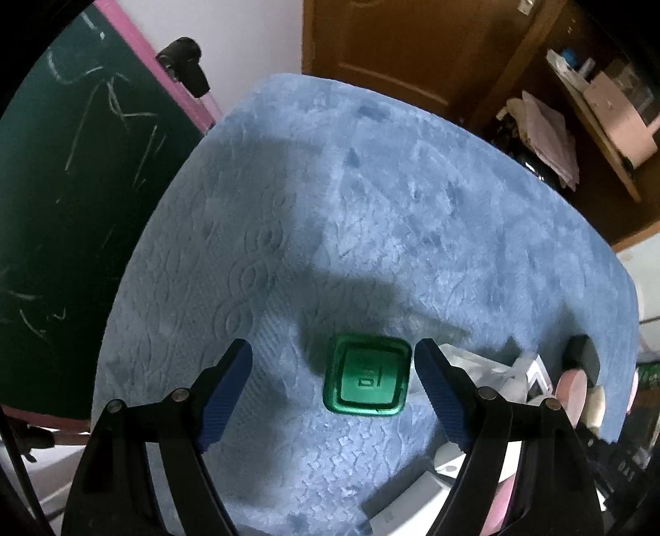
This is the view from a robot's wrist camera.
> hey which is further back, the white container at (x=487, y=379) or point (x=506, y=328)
Point (x=506, y=328).
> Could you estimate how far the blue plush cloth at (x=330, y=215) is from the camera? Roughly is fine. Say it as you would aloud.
Sixteen centimetres.
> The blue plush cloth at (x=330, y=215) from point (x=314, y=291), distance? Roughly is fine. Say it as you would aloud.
Five centimetres.
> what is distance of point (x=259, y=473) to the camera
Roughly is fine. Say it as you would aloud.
Twelve centimetres.
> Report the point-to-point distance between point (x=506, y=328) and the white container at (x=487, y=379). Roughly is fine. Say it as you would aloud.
Five centimetres.
